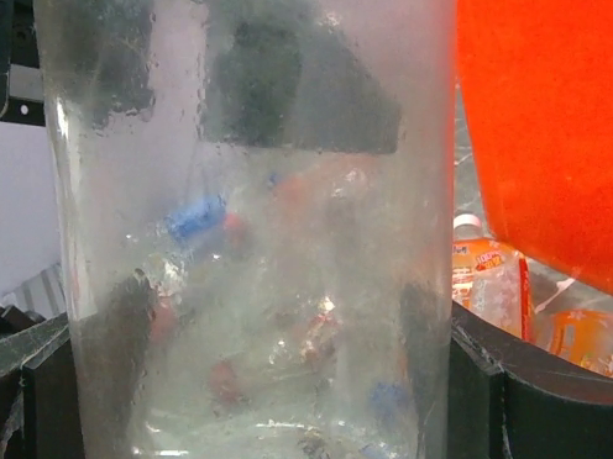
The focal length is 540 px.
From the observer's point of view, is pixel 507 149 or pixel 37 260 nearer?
pixel 507 149

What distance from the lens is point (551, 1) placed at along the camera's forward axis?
13.77 inches

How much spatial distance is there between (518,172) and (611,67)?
0.145 metres

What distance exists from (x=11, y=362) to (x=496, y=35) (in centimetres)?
40.6

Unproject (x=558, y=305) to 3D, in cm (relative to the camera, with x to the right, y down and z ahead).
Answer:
(22.8, 6.9, 48.8)

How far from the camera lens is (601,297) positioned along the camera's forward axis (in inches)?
19.00

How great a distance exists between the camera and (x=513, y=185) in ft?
1.638

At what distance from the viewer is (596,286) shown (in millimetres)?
490

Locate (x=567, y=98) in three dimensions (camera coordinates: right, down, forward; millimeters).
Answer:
(189, -95, 388)

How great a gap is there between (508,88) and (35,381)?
1.387 feet

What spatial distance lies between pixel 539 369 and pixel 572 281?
0.474 meters

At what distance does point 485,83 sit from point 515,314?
7.47 inches

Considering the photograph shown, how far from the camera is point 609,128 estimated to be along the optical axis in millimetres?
377

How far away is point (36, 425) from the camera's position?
0.276ft

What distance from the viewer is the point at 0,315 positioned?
0.466m

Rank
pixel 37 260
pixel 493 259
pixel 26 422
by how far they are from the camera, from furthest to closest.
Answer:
pixel 37 260 → pixel 493 259 → pixel 26 422

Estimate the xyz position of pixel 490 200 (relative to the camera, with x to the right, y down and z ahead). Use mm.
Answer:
(185, -29, 543)

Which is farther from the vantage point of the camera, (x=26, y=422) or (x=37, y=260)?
(x=37, y=260)

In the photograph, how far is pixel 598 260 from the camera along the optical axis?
47.0 cm

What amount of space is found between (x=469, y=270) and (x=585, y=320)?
0.331 feet

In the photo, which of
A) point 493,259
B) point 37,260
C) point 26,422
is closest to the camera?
point 26,422

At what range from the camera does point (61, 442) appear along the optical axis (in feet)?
0.305
